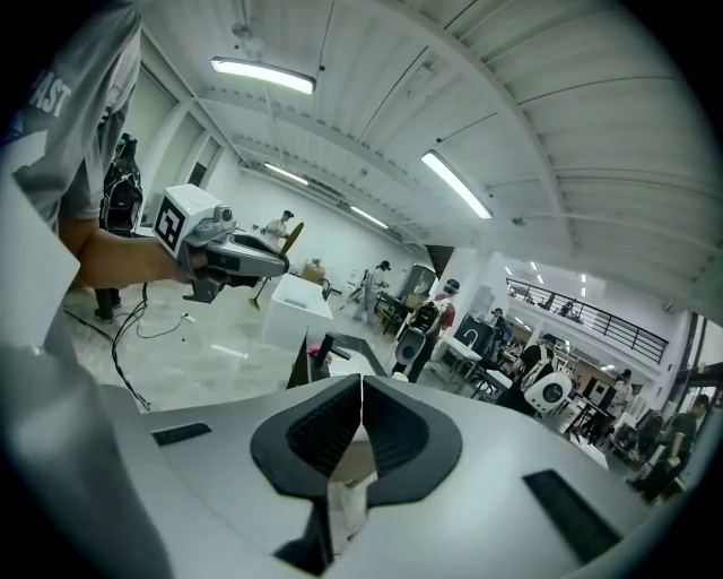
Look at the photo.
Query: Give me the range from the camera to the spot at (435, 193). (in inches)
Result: Approx. 101.7 in.
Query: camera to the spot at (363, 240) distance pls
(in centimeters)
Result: Approx. 539.0 cm.
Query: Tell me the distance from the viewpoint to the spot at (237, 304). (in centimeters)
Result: Approx. 232.3 cm.
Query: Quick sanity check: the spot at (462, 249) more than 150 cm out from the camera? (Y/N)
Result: Y.
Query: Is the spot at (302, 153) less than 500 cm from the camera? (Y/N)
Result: Y.
